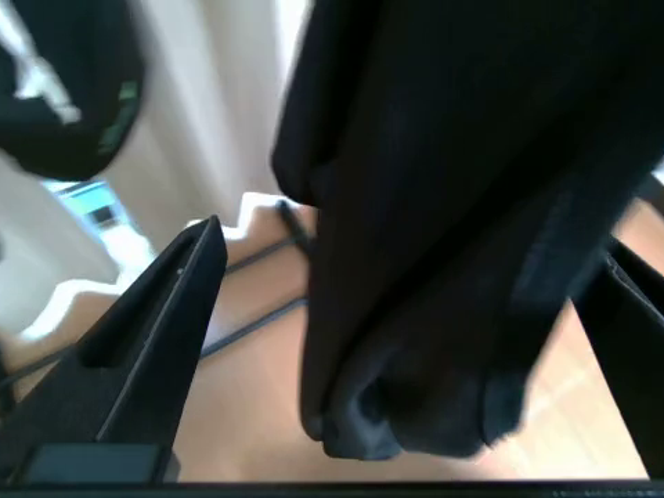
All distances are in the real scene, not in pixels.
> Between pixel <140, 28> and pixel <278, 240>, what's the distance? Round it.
approximately 66 centimeters
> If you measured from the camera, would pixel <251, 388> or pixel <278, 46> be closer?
pixel <278, 46>
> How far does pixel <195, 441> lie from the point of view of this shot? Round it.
approximately 100 centimeters
